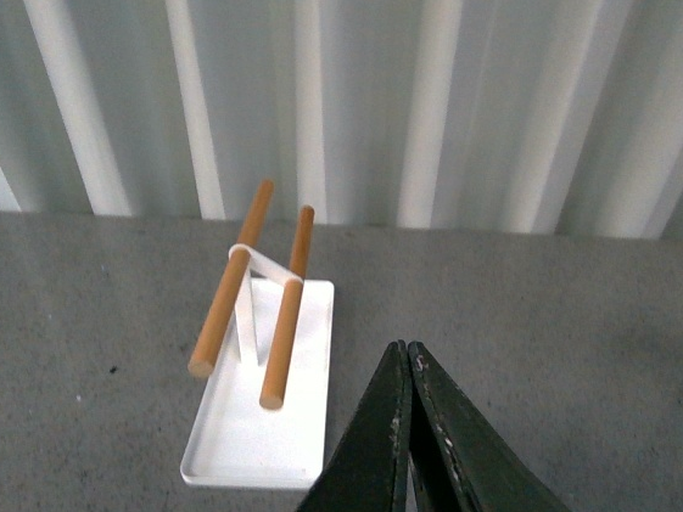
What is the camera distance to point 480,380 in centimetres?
45.8

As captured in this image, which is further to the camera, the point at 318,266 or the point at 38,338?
the point at 318,266

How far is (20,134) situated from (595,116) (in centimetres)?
76.8

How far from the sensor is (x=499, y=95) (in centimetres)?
61.2

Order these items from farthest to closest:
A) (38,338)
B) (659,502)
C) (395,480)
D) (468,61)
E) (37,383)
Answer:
(468,61) → (38,338) → (37,383) → (659,502) → (395,480)

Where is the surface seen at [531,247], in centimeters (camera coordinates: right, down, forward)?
(26.3, -1.2, 66.5)

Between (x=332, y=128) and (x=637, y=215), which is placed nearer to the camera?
(x=332, y=128)

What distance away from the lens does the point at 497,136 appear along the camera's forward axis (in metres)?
0.647

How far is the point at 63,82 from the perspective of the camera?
59.2 cm

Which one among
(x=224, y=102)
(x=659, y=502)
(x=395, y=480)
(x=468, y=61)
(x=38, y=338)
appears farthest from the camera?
(x=224, y=102)

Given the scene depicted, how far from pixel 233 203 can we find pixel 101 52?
242 millimetres

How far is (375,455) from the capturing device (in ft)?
0.219

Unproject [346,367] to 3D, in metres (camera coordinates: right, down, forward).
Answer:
(0.005, 0.108, 0.467)

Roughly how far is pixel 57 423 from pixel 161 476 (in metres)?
0.109

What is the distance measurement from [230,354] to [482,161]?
0.423m

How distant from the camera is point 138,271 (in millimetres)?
590

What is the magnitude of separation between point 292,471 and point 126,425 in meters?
0.148

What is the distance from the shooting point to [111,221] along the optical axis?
688 mm

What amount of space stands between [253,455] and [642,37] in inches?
24.67

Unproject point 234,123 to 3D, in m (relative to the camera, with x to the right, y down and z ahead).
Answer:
(-0.139, -0.173, 0.636)

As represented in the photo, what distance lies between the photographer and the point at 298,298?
0.385 metres

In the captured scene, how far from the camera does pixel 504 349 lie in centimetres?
49.3

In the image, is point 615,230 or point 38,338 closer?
point 38,338
